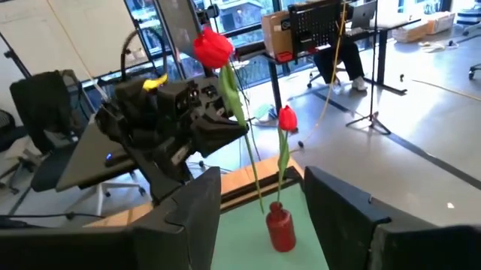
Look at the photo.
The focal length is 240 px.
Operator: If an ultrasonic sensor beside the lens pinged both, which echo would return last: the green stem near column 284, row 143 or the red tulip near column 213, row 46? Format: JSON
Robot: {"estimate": "the green stem"}
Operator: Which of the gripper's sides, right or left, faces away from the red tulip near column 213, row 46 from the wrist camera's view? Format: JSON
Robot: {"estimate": "right"}
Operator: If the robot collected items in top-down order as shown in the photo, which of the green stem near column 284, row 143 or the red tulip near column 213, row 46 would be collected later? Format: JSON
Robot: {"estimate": "the green stem"}
